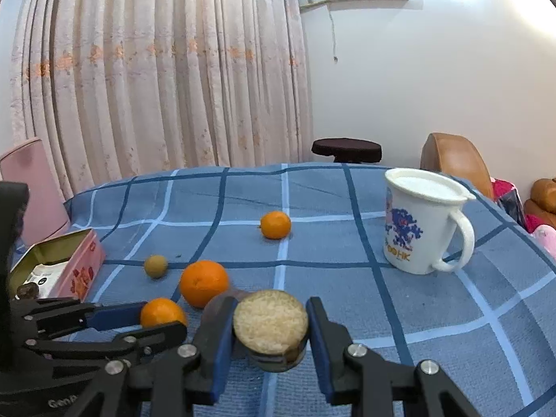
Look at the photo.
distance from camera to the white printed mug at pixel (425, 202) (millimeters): 192
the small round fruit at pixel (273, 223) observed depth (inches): 12.1
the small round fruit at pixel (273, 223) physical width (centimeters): 3.9
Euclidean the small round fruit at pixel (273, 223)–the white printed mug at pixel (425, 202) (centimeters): 18.1
